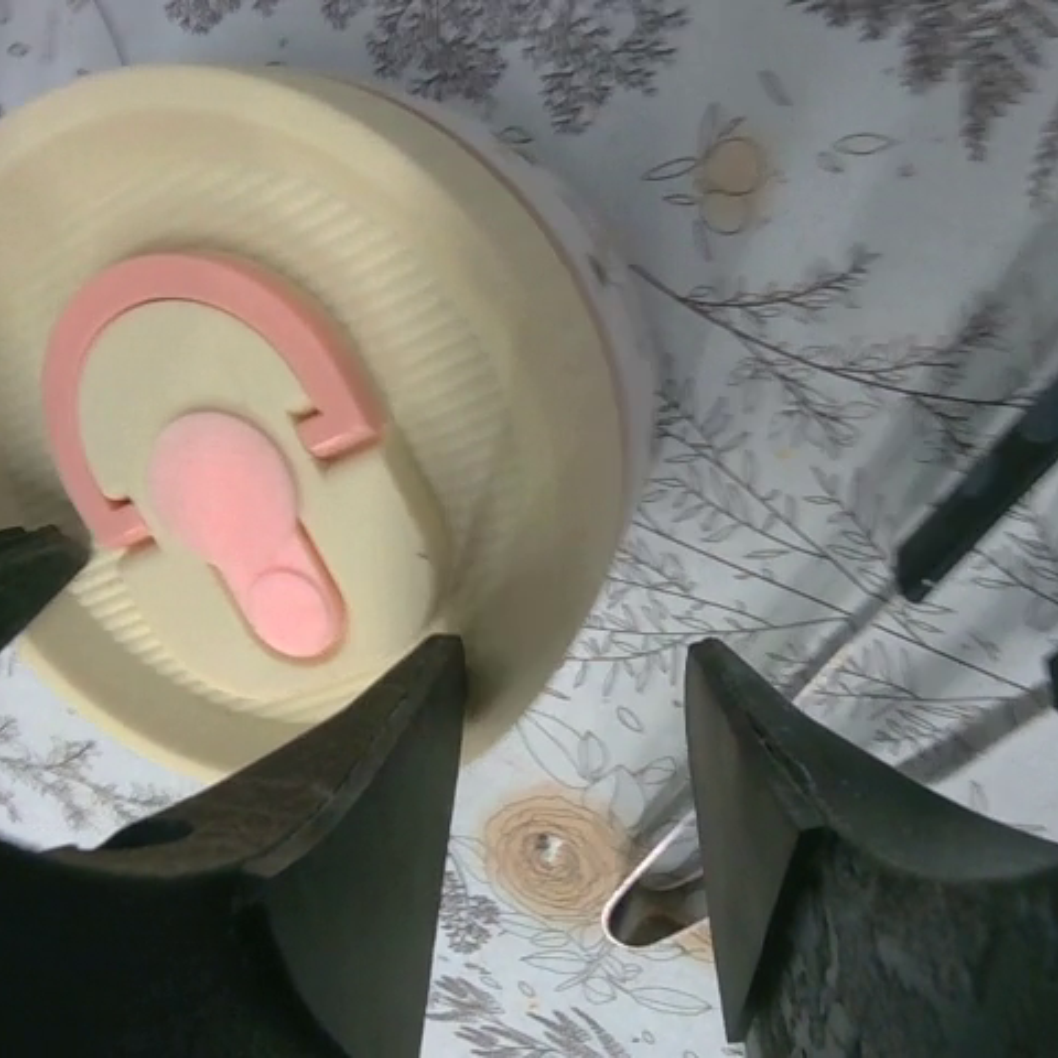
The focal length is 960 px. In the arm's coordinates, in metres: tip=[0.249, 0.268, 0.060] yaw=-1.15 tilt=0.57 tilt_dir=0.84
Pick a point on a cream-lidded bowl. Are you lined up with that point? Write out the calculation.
Cream-lidded bowl: at (276, 353)
Going straight down, the gripper lands at: (574, 657)
Gap right in the picture ≈ -0.039 m
Gap up in the picture ≈ 0.048 m
Picture right, in the arm's axes = (cos(yaw), sin(yaw)) = (cos(-1.15), sin(-1.15)) = (0.408, -0.913)
Picture up, in the arm's axes = (-sin(yaw), cos(yaw)) = (0.913, 0.408)
Move = gap right × picture right + gap up × picture up = -0.039 × (0.408, -0.913) + 0.048 × (0.913, 0.408) = (0.028, 0.055) m
Goal = tip + move = (0.249, 0.268) + (0.028, 0.055) = (0.277, 0.323) m
Distance to move = √(0.028² + 0.055²) = 0.062 m
Lined up (within 0.02 m)? 0.062 ≥ 0.02, so no
